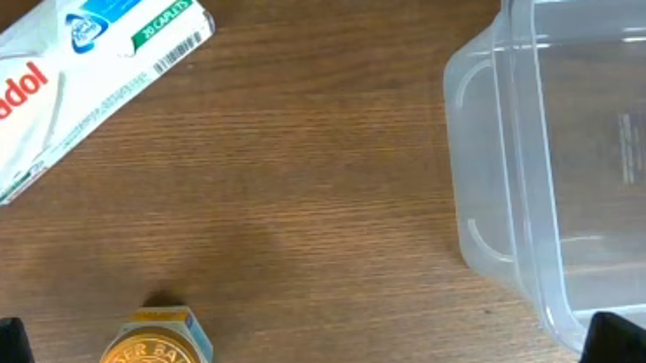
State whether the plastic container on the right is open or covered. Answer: Open, with no lid on
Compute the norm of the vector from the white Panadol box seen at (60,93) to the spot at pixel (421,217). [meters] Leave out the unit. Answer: 0.171
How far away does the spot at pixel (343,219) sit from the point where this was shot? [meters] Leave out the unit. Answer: 0.271
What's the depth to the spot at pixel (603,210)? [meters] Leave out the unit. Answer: 0.290
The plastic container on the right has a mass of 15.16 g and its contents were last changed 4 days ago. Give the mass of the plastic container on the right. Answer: The plastic container on the right has a mass of 15.16 g.
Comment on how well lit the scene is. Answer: The scene is evenly and adequately lit, so the objects are easy to make out.
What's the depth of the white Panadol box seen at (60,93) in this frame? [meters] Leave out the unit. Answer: 0.226
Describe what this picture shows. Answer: A brown wood-grain surface is seen from above with part of a white medicine box at the upper left, a small gold-lidded jar at the bottom left, a clear plastic container on the right, and dark gripper tips at the lower edges.
